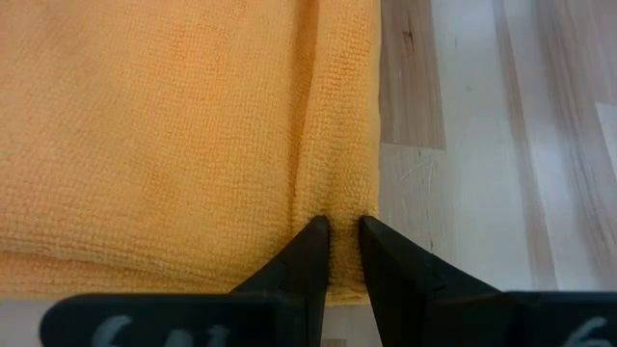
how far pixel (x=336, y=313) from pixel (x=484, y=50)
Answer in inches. 5.5 inches
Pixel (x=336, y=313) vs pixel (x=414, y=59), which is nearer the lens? pixel (x=336, y=313)
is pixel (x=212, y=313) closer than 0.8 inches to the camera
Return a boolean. false
